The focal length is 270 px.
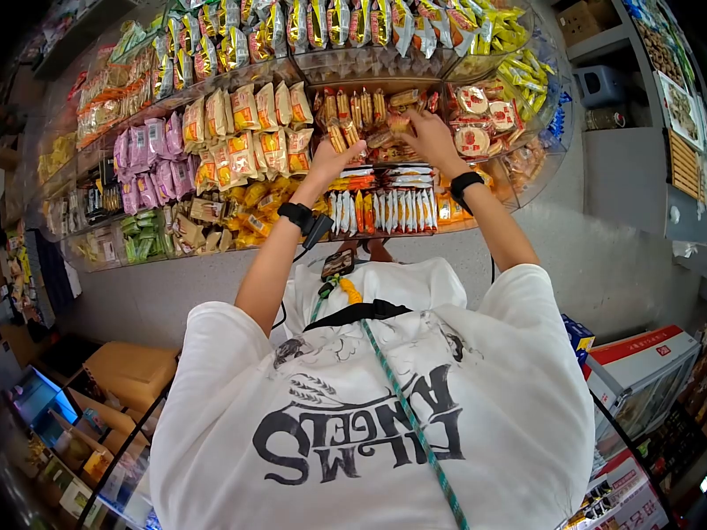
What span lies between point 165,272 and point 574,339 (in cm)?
292.4

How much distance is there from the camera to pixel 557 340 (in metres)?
0.222

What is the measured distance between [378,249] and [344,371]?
1.095 metres

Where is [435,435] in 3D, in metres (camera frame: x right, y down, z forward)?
(0.075, 0.155, 0.206)

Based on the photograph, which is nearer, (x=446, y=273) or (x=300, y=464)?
(x=300, y=464)

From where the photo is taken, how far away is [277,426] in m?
0.202

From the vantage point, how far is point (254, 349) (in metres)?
0.322

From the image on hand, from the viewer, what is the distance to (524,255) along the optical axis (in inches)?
14.47

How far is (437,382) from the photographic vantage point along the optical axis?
0.241 metres

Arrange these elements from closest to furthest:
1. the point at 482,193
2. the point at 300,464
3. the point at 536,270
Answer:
the point at 300,464 < the point at 536,270 < the point at 482,193

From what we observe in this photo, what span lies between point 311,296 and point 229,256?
1.379 metres

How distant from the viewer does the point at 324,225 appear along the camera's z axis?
47.9 centimetres

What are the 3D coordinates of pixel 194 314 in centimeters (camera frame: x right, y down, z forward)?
(-21.8, 6.5, 32.4)

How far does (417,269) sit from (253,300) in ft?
1.201

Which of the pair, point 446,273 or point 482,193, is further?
point 446,273

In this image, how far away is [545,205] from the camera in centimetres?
146.1

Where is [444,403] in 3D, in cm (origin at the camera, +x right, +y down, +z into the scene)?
(8.7, 13.0, 22.5)

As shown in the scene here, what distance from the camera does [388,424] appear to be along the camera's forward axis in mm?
230

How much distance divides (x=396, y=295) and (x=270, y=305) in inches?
8.38

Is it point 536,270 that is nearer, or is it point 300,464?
point 300,464

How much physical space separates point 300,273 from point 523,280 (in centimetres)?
45.1

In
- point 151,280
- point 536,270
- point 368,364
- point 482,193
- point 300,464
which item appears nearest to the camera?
point 300,464

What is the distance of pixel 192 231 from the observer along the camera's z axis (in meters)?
0.725
